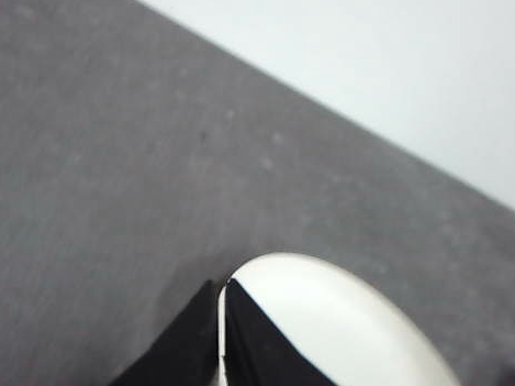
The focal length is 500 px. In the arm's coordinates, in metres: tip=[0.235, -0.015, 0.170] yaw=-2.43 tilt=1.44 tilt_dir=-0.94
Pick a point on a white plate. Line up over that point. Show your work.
White plate: at (346, 340)
Spot straight below the gripper: below the image
Offset right in the image ≈ 0.172 m
Offset up in the image ≈ 0.166 m
Image right, in the arm's axes = (cos(yaw), sin(yaw)) = (cos(-2.43), sin(-2.43)) = (-0.757, -0.653)
Image up, in the arm's axes = (-sin(yaw), cos(yaw)) = (0.653, -0.757)
Move = offset right × image right + offset up × image up = 0.172 × (-0.757, -0.653) + 0.166 × (0.653, -0.757) = (-0.022, -0.238) m
Target = tip + move = (0.235, -0.015) + (-0.022, -0.238) = (0.213, -0.253) m
Length of the move = √((-0.022)² + (-0.238)²) = 0.239 m
Lined up already (within 0.02 m)? 0.239 ≥ 0.02, so no
